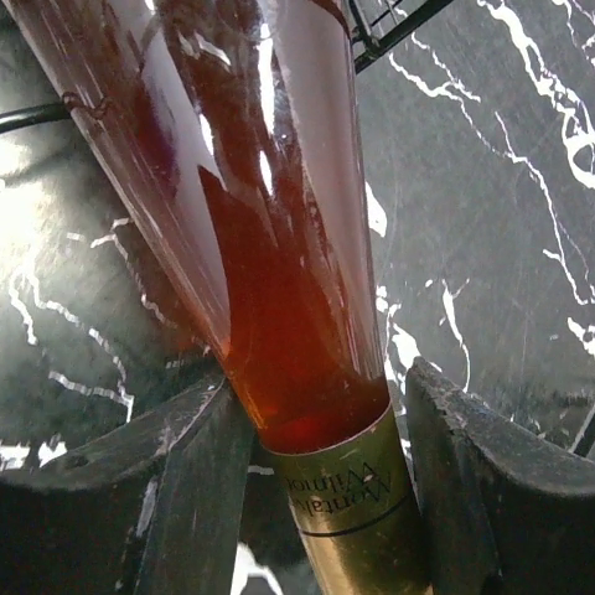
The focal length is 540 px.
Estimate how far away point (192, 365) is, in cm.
14.7
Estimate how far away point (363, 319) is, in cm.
11.6
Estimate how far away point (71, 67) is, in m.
0.10
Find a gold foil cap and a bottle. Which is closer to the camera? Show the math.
Gold foil cap: pixel (352, 501), depth ≈ 11.3 cm
Bottle: pixel (206, 83), depth ≈ 9.2 cm
Comparison: 9.2 < 11.3
Closer: bottle
